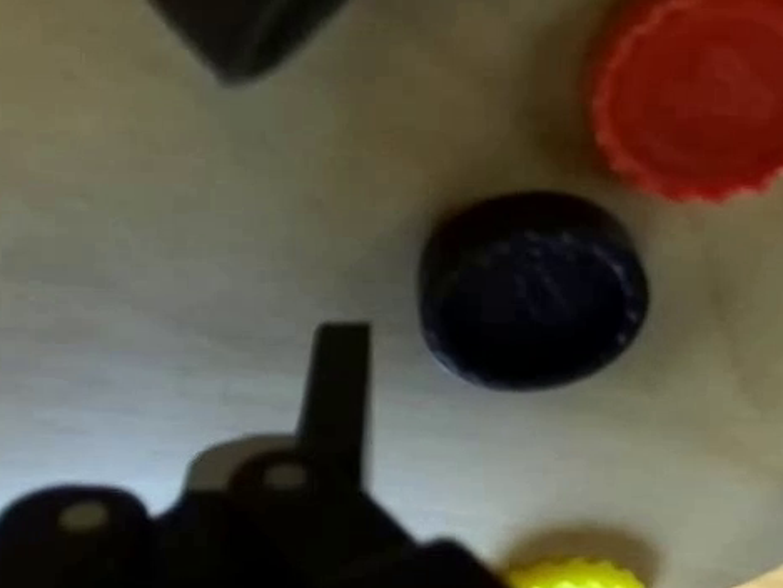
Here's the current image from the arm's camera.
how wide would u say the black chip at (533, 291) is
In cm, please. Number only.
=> 3.0
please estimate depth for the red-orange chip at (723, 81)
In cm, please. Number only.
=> 14.7
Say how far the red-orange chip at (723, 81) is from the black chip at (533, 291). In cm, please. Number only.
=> 3.7
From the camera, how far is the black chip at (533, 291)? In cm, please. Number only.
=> 16.3
